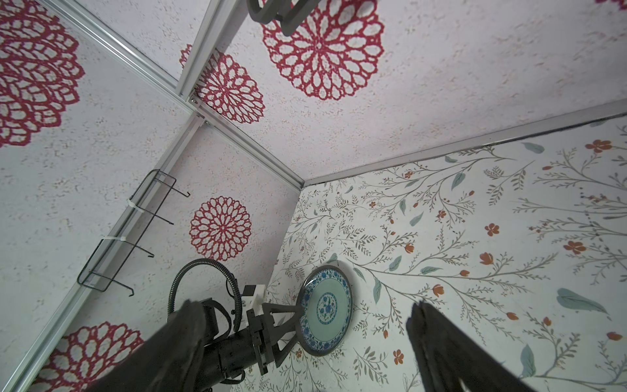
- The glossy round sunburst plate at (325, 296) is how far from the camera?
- Approx. 44.5 cm.
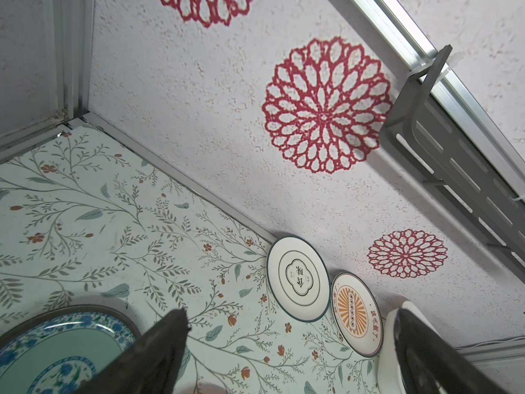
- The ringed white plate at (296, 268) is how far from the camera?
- Approx. 51.2 cm.
